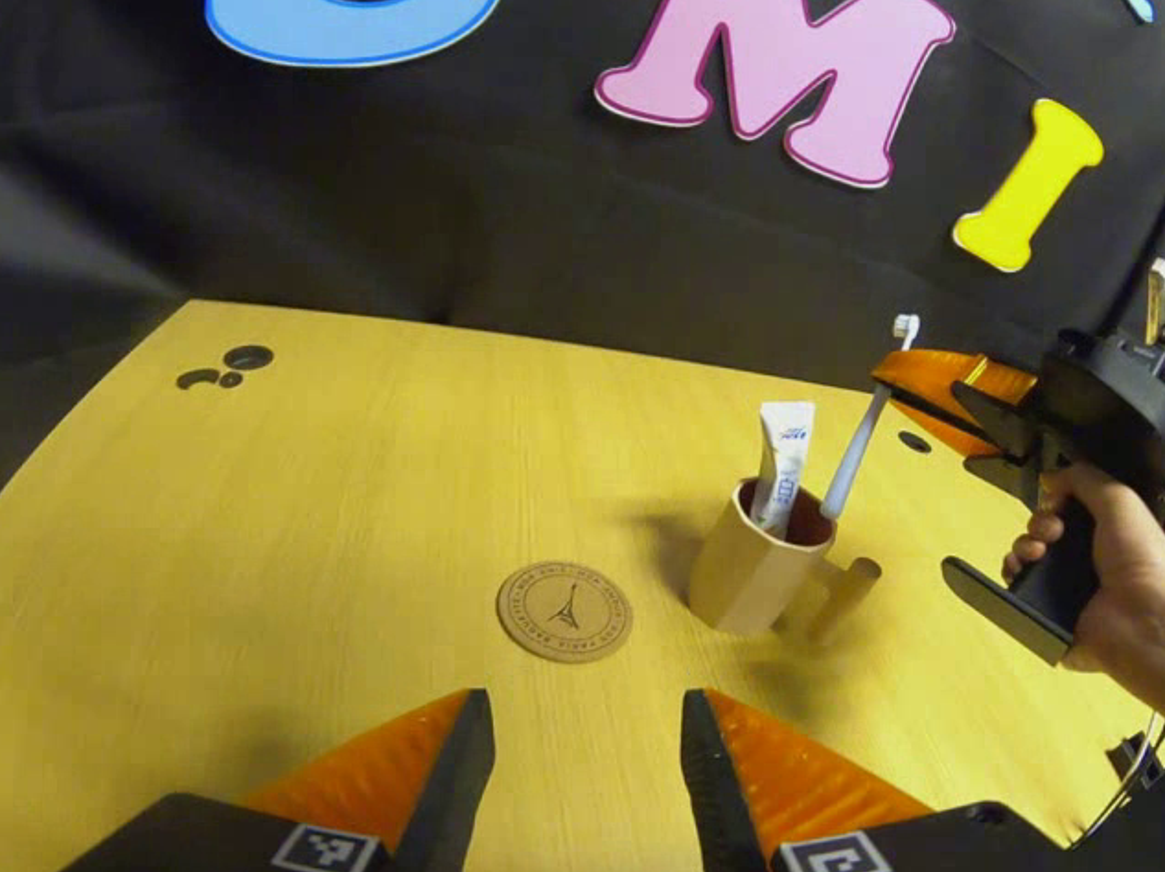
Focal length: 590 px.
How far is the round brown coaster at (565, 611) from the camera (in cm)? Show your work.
True size ~ 9.1 cm
Opposite edges: (499, 611), (630, 611)
Size in pixels = 630 - 499 = 131 px
Depth = focal length * true size / size in pixels = 590 * 9.1 / 131 = 41.0 cm
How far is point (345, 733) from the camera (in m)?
0.268
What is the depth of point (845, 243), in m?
0.631
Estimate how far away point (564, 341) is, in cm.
72.8
